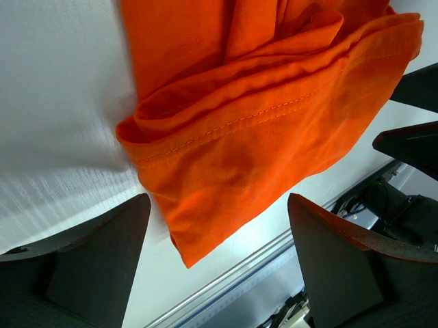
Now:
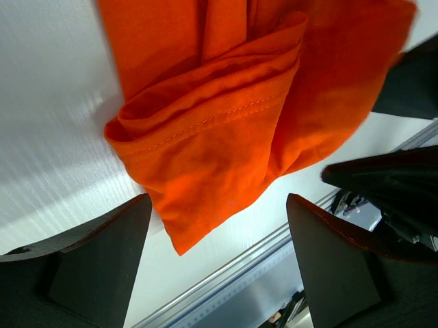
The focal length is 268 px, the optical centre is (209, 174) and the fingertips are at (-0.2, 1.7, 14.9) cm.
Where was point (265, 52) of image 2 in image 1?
[294, 52]
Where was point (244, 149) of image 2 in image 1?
[267, 155]
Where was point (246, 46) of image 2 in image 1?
[275, 45]
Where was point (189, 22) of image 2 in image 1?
[214, 15]
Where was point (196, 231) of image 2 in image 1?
[207, 242]
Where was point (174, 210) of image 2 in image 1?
[187, 220]
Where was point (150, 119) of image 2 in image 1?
[171, 119]
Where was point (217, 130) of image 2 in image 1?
[242, 133]
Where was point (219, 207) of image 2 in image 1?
[234, 215]
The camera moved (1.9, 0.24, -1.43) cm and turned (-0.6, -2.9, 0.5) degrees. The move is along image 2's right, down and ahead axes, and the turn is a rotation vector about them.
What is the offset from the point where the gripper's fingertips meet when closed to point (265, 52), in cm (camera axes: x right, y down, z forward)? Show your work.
In image 1: (294, 52)
Lens distortion: small
Without the rotation = (294, 52) rotated by (0.6, 2.9, -0.5) degrees = (309, 46)
Shift in x = 309 - 265 = 44 px
Pixels from centre = 309 - 209 = 100 px
Depth = (focal length · move right - pixels from centre · move ahead) / shift = (268 · 1.9 - 100 · (-1.43)) / 44 = (509.2 - (-143)) / 44 = 652.2 / 44 = 14.8 cm
Right of the camera ≈ 3.2 cm
Down from the camera ≈ -6.9 cm
Offset = (right, down, depth) - fingertips = (3.2, -6.9, 14.8) - (-0.2, 1.7, 14.9) = (3.4, -8.6, -0.1) cm
Between the fingers? no
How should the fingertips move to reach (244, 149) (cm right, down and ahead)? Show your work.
In image 1: (267, 155)
Lens distortion: small
Without the rotation = (267, 155) rotated by (0.6, 2.9, -0.5) degrees = (281, 151)
Shift in x = 281 - 244 = 37 px
Pixels from centre = 281 - 209 = 72 px
Depth = (focal length · move right - pixels from centre · move ahead) / shift = (268 · 1.9 - 72 · (-1.43)) / 37 = (509.2 - (-102.96)) / 37 = 612.16 / 37 = 16.5 cm
Right of the camera = (x - centre x) · depth / focal length = (244 - 209) · 16.5 / 268 = 2.2 cm
Down from the camera = (y - centre y) · depth / focal length = (149 - 174) · 16.5 / 268 = -1.5 cm
Offset = (right, down, depth) - fingertips = (2.2, -1.5, 16.5) - (-0.2, 1.7, 14.9) = (2.4, -3.2, 1.6) cm
Between the fingers? no
